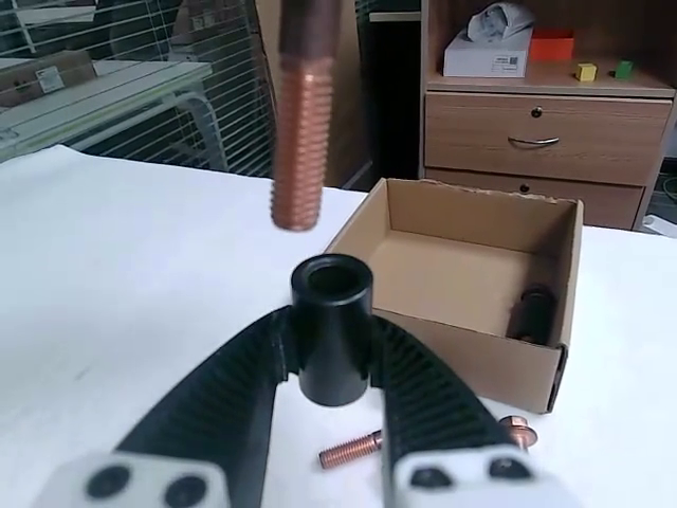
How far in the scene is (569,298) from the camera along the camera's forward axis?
0.872 ft

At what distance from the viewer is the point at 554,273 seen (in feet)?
1.164

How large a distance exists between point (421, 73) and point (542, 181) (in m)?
0.381

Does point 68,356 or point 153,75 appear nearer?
point 68,356

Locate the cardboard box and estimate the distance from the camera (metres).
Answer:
(475, 282), 0.358 metres

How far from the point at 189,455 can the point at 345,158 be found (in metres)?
1.379

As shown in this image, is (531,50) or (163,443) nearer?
(163,443)

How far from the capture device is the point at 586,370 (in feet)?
0.944

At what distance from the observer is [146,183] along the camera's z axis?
0.543 meters

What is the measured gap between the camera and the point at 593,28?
1.167 metres

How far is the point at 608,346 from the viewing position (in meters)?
0.302

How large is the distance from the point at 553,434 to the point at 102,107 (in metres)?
0.853

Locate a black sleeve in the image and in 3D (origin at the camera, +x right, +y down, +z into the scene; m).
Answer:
[332,328], at (-0.004, 0.018, 0.115)

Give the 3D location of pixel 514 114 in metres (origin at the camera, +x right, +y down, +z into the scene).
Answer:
(0.371, -0.310, 1.065)

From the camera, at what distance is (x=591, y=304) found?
0.335 metres

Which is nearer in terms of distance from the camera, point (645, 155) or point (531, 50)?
point (645, 155)

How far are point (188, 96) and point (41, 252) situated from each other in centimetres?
65.9

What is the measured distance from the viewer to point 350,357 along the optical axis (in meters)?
0.123

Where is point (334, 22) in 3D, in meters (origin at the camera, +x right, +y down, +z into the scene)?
(-0.002, -0.038, 0.079)
